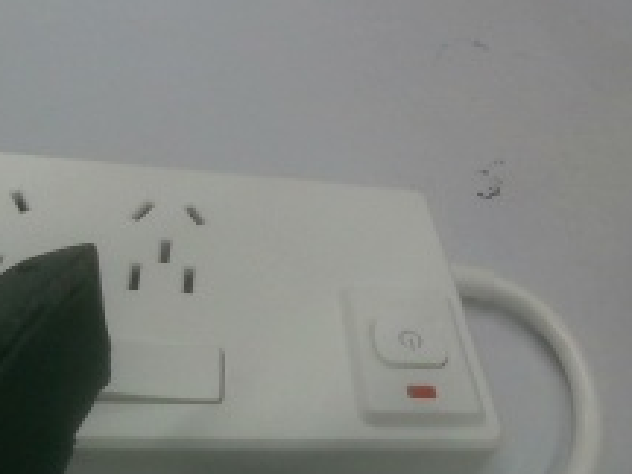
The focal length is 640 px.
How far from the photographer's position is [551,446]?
0.170m

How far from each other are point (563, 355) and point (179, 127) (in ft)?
0.506

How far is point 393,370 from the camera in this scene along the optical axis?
0.146 m

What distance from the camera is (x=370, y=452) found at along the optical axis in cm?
13.5

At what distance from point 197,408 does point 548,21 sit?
342 millimetres

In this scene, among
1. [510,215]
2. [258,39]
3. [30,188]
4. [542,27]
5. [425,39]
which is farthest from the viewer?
[542,27]

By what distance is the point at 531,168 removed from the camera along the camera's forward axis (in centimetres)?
26.5

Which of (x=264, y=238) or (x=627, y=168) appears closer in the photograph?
(x=264, y=238)

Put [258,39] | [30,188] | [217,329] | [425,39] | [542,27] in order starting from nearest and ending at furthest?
[217,329]
[30,188]
[258,39]
[425,39]
[542,27]

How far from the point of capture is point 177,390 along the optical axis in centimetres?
13.2

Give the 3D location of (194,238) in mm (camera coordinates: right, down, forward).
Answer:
(-32, 0, 167)

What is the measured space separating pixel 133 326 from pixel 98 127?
0.112 metres

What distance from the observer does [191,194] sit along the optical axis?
179 millimetres

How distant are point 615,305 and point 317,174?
11.3 centimetres

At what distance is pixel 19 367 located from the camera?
2.71 inches

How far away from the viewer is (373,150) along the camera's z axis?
0.827 ft

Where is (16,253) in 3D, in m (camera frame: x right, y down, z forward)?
(-0.072, 0.004, 0.152)

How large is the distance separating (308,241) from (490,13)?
262 millimetres

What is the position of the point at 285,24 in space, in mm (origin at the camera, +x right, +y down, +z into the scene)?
(-15, -105, 314)

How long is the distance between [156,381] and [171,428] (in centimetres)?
1.1

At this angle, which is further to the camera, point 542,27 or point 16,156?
point 542,27

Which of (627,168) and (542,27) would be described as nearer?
(627,168)

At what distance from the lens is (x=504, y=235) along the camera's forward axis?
0.231 m
